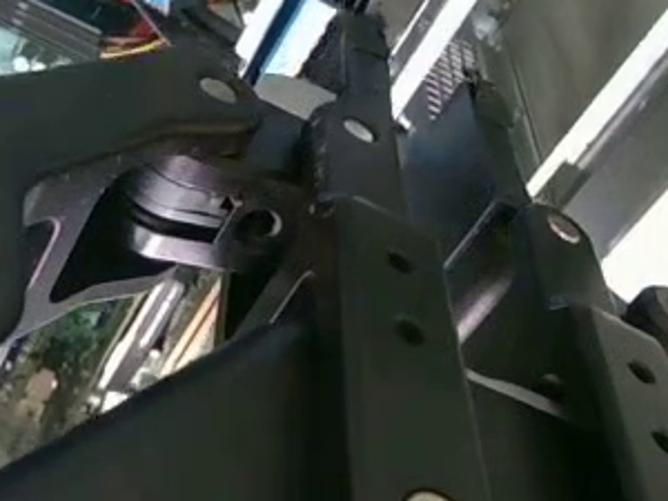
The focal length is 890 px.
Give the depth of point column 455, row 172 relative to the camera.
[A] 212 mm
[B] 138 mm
[B] 138 mm

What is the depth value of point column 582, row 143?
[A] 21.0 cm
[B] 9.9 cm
[A] 21.0 cm

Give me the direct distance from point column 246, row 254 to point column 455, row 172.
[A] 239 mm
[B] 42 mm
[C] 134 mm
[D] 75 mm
[B] 42 mm

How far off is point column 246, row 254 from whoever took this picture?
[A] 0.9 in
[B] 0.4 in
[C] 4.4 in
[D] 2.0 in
[C] 4.4 in

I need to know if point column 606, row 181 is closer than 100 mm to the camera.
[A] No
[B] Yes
[A] No

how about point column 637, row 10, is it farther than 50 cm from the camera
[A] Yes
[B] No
[B] No

